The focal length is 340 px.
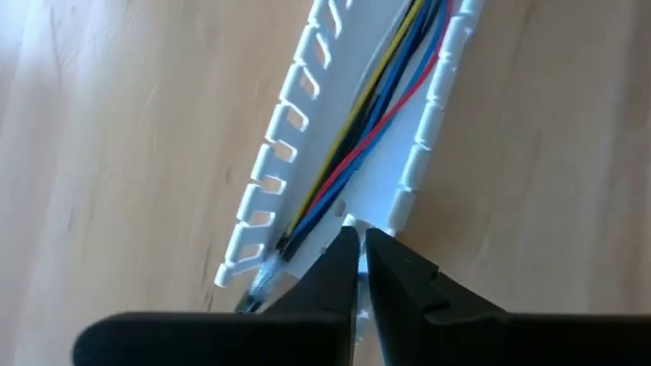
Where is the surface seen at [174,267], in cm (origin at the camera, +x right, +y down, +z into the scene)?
(-7.4, 4.1, 16.4)

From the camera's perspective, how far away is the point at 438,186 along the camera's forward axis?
143 mm

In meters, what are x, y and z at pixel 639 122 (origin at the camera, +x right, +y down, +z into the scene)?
(0.123, -0.024, 0.130)

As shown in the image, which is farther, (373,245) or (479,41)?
(479,41)

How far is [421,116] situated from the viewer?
0.476 feet

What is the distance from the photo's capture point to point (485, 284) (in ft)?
0.449

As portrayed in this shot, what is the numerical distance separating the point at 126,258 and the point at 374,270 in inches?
5.54

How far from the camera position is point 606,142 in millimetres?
131

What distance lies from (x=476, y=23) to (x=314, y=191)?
0.331 feet

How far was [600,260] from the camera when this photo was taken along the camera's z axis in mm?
129

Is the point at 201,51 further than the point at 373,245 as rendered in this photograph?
Yes

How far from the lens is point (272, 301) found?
153mm

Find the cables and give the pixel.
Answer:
(359, 132)

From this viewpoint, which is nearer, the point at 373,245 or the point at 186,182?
the point at 373,245

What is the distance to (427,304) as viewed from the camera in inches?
2.35

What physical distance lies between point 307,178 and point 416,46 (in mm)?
75

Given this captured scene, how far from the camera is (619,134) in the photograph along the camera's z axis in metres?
0.131
